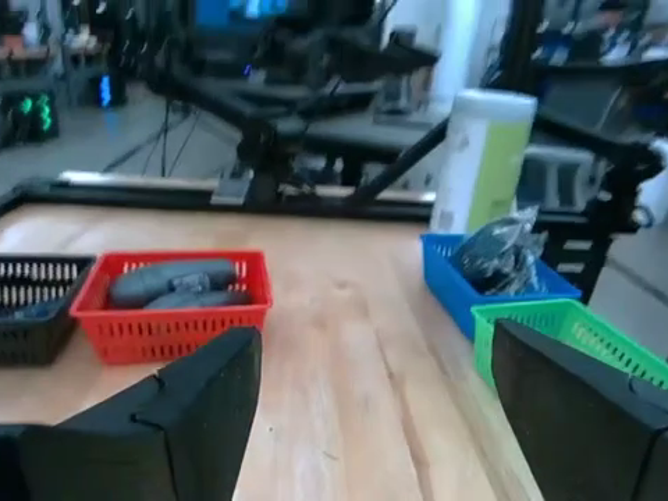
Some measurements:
* **farther one between pixel (480, 407) and pixel (194, 28):** pixel (194, 28)
* **camera range to pixel (74, 125) (mm):** 5283
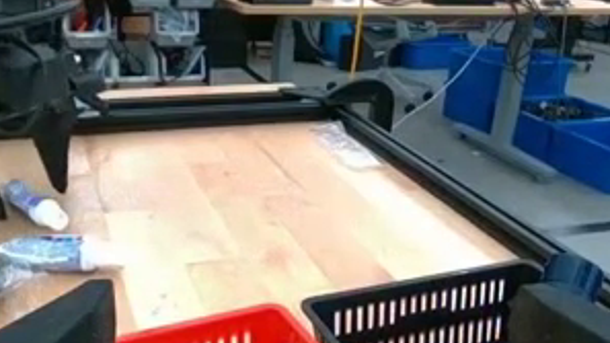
* **farther one between pixel (565, 122) and pixel (461, 309):** pixel (565, 122)
* **camera range to pixel (19, 146) (mm):** 661
